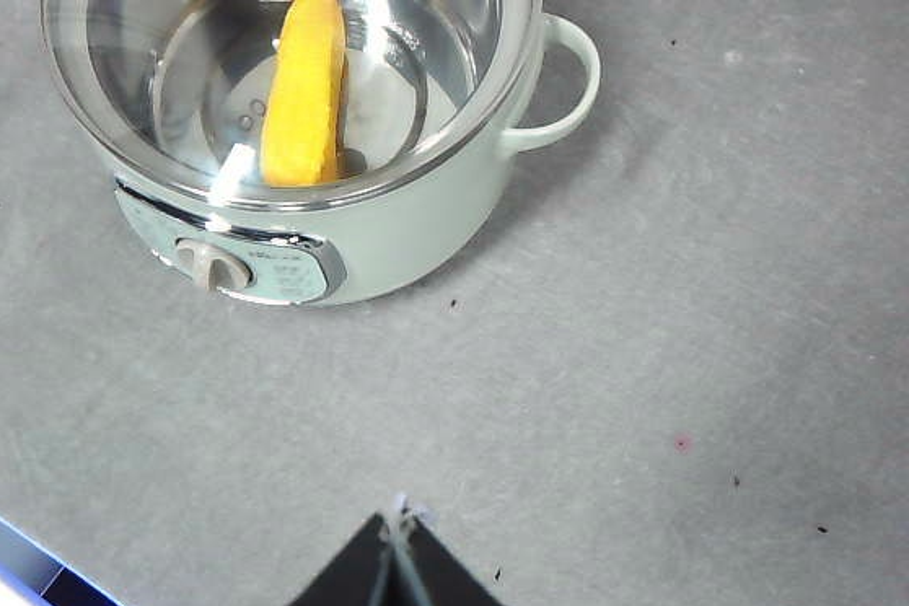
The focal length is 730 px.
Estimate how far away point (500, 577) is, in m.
0.414
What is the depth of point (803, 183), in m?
0.469
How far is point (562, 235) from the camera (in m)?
0.463
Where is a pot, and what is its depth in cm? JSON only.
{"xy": [165, 80], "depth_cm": 43.2}
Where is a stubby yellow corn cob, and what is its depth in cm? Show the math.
Position in the image: (298, 137)
Endpoints: (270, 91), (339, 95)
Size in the image = sqrt((339 - 270)^2 + (95 - 91)^2) = 69 px
Actual size: about 3.6 cm
Distance from the camera = focal length * actual size / size in the image = 730 * 3.6 / 69 = 38.1 cm
